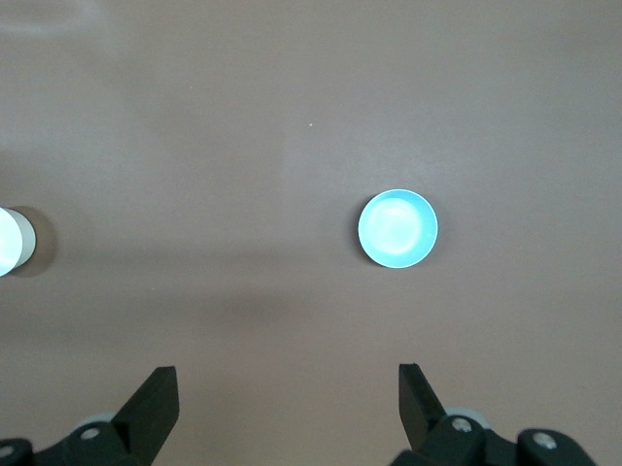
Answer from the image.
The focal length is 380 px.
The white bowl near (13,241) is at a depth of 57 cm.
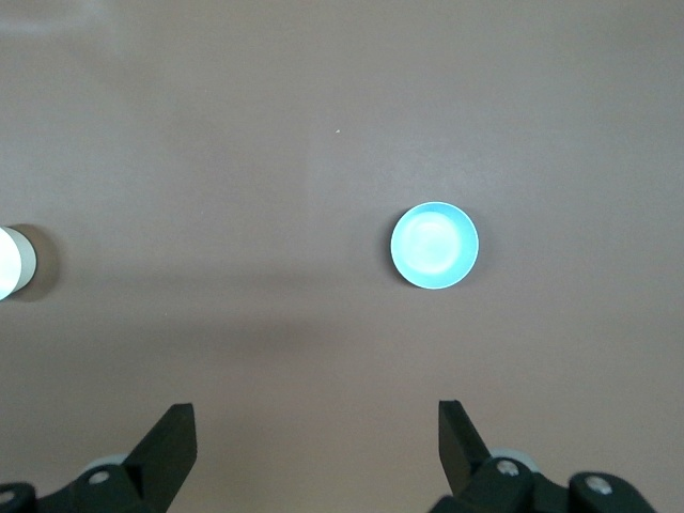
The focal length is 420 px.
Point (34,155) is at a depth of 62 cm.
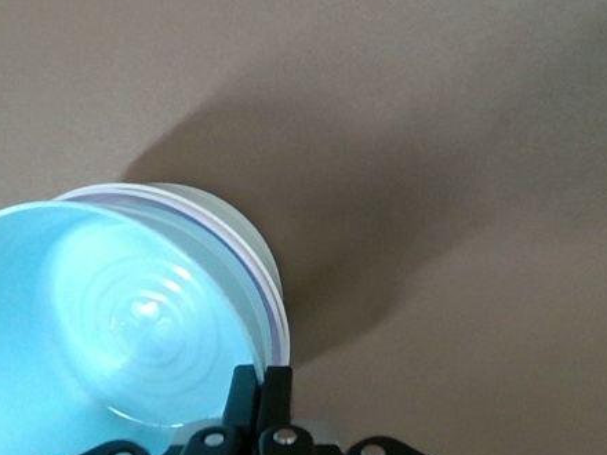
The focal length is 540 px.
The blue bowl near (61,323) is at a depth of 21 cm.
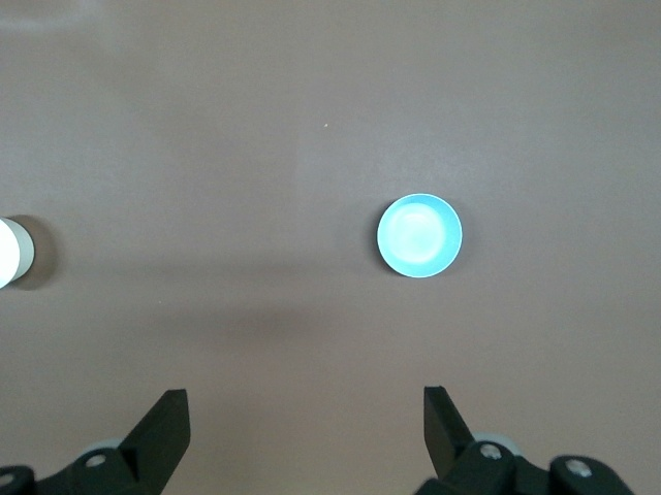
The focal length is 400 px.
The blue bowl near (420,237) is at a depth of 61 cm.
